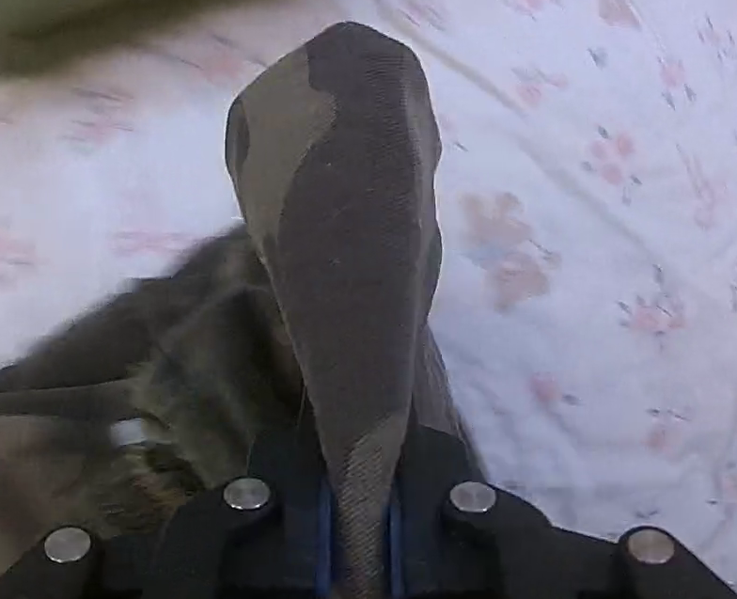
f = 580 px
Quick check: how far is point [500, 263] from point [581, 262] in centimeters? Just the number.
5.7

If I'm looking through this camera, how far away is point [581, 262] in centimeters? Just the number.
36.0

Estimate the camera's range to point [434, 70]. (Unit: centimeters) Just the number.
38.3

